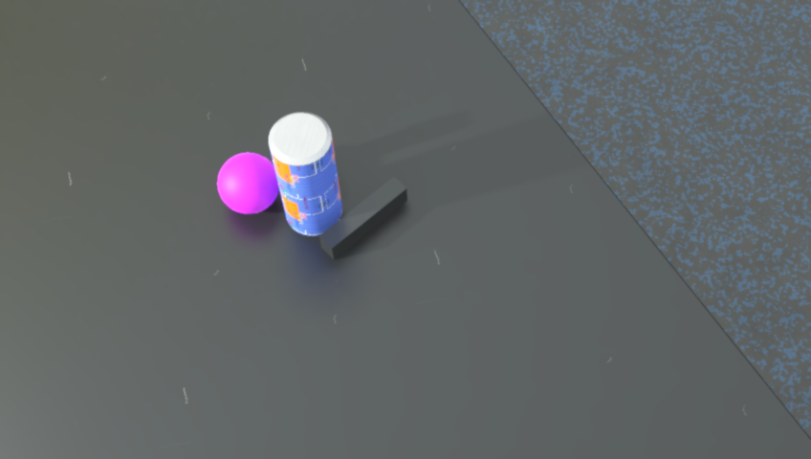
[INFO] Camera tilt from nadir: 28°
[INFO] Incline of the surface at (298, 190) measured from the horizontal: 90°
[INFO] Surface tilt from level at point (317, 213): 90°
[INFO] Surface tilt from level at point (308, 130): 0°
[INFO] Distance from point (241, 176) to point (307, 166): 104 mm
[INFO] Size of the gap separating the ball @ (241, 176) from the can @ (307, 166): 7 mm
